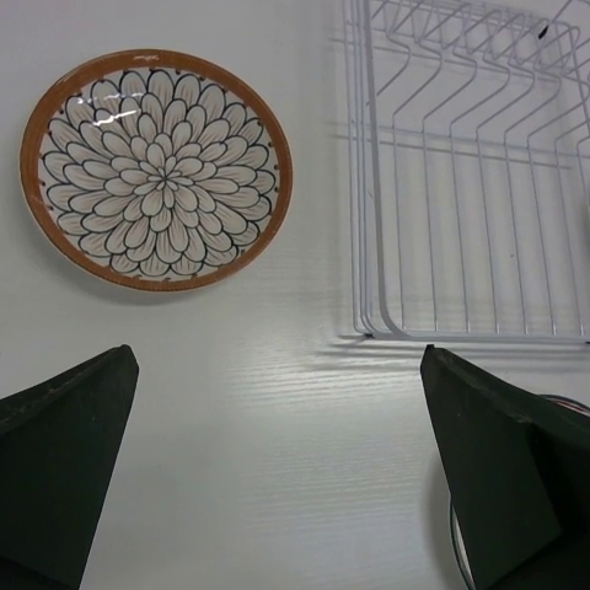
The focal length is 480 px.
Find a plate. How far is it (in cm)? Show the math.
Position in the image: (155, 159)
Edges: (21, 170), (290, 170)
Size in pixels = 290 - 21 = 269 px
Actual size: about 20.2 cm
Distance from the camera = focal length * actual size / size in pixels = 480 * 20.2 / 269 = 36.0 cm
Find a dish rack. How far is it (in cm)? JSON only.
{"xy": [497, 117], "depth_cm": 50.7}
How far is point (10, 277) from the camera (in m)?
0.35
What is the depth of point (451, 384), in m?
0.12
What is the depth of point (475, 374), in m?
0.11
